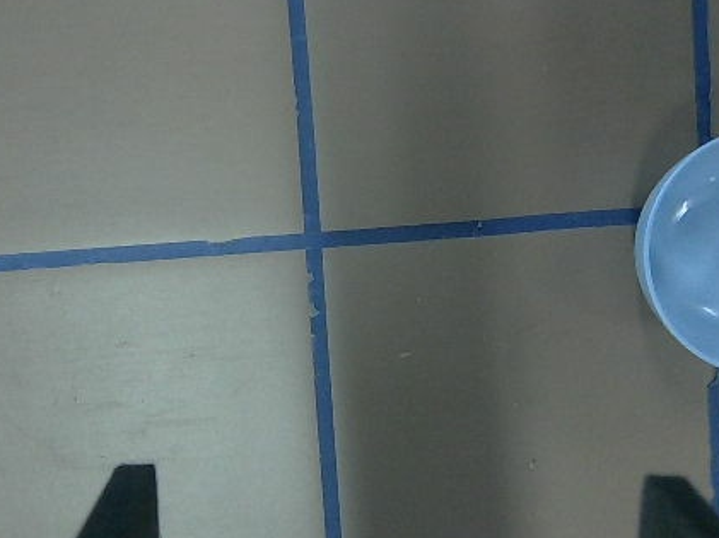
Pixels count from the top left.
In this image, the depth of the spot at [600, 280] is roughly 19.5in.
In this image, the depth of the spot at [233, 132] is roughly 18.4in.
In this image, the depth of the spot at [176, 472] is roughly 19.2in.
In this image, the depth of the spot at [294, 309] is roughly 19.0in.
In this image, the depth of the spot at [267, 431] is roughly 19.2in.
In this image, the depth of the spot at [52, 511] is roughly 19.1in.
